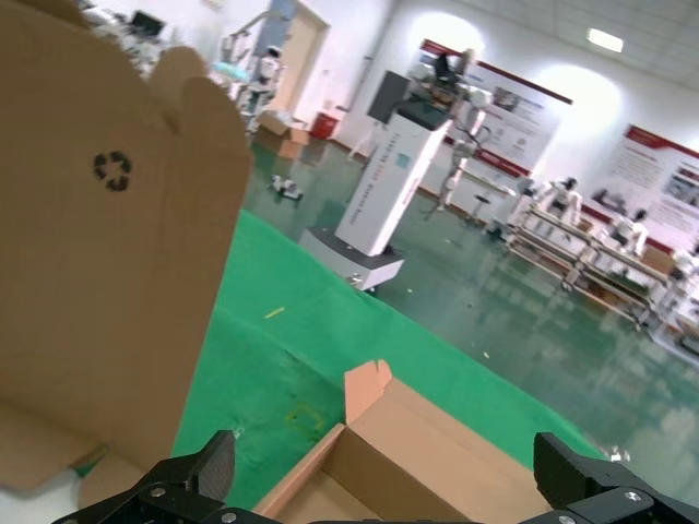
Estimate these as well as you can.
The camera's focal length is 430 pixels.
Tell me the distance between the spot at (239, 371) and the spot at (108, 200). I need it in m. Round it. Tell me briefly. They're about 0.29m apart.
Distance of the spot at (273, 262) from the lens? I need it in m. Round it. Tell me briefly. Around 0.76m.
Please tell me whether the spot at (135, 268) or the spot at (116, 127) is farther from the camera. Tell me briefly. The spot at (135, 268) lies farther out.
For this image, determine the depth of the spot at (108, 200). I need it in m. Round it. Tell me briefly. It's about 0.23m away.
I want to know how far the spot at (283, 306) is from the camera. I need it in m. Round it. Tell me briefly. Somewhere near 0.65m.
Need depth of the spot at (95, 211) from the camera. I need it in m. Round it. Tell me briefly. Estimated at 0.24m.
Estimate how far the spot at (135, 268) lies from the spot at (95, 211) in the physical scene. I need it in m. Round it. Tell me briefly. Approximately 0.04m.
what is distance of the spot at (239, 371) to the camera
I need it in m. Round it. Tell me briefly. Roughly 0.48m from the viewpoint.
